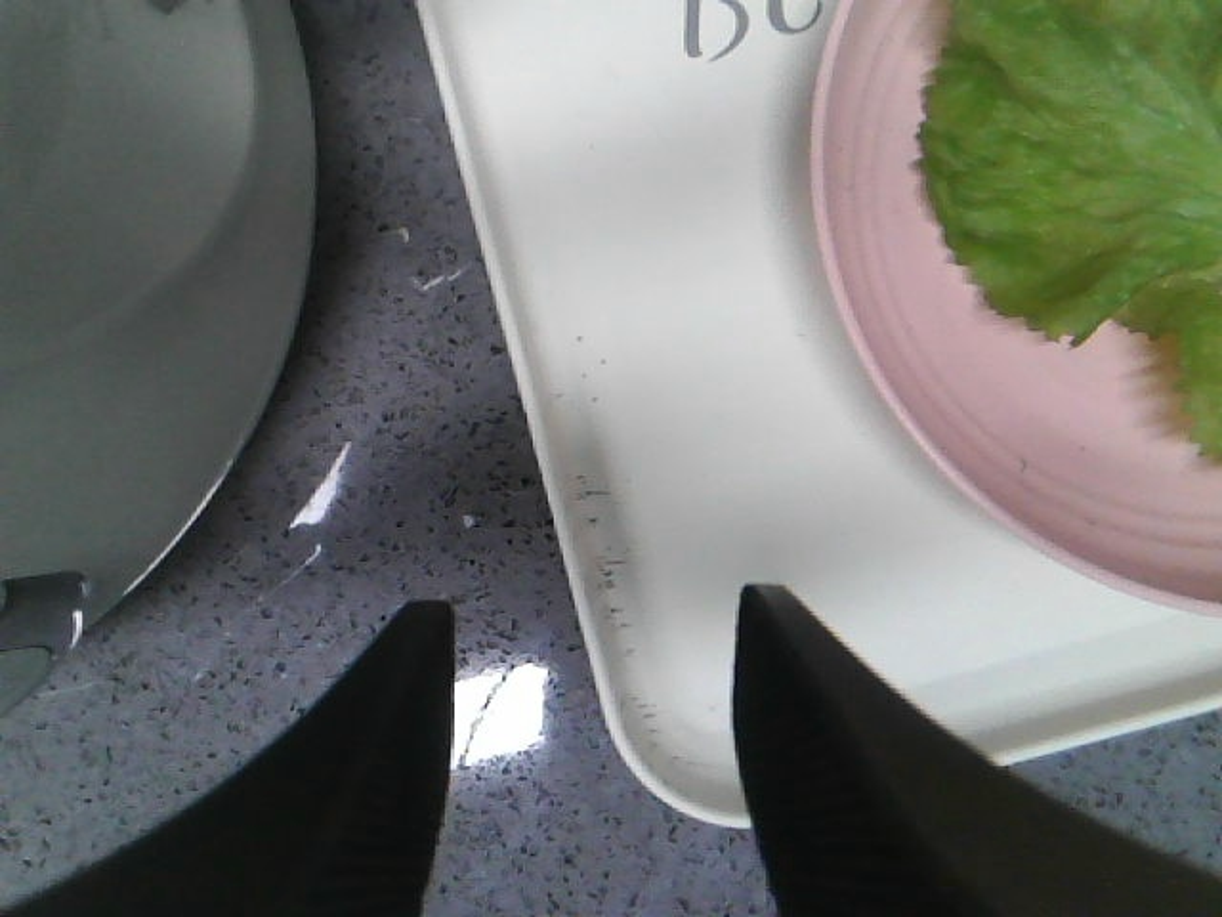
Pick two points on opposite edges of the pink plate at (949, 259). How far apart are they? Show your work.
True span ≈ 14.8 cm
Edges: (823, 59), (1167, 603)
Span in pixels = √((1167 - 823)² + (603 - 59)²) = 644 px
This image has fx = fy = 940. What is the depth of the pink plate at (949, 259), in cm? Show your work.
Distance from the camera = focal length × true span / span in pixels = 940 × 14.8 / 644 = 21.6 cm
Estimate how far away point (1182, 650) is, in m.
0.228
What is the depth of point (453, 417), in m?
0.241
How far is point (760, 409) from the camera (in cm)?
23.5
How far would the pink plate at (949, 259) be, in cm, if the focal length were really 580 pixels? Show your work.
Distance from the camera = focal length × true span / span in pixels = 580 × 14.8 / 644 = 13.3 cm
